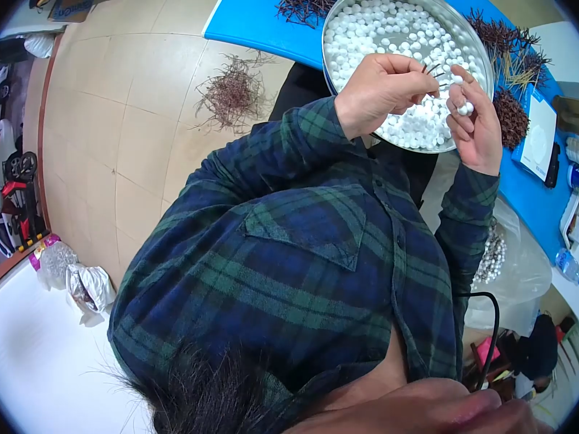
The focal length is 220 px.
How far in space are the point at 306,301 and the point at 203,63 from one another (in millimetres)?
1163

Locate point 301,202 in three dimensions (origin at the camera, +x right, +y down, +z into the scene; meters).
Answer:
(0.011, -0.012, 0.189)

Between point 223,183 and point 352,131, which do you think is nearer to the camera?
point 352,131

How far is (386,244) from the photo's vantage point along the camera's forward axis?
0.180m

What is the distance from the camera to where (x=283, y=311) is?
0.136 metres

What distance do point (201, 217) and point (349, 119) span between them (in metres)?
0.166

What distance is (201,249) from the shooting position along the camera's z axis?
0.156 meters

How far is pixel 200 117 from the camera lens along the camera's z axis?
3.212ft

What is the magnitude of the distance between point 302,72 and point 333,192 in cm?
36.9

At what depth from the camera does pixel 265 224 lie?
17.2cm

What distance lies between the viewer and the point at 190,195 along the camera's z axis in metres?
0.232

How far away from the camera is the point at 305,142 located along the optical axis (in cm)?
22.2

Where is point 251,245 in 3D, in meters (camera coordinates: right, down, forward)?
(-0.027, 0.021, 0.160)

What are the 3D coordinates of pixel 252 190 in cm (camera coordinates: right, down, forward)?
(-4.6, -3.4, 27.9)

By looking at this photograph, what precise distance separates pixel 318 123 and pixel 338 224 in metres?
0.103

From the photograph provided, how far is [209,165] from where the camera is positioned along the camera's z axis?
0.271 m

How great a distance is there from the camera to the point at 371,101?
170 millimetres

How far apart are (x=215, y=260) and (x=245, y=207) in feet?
0.214

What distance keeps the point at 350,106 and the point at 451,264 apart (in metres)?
0.283
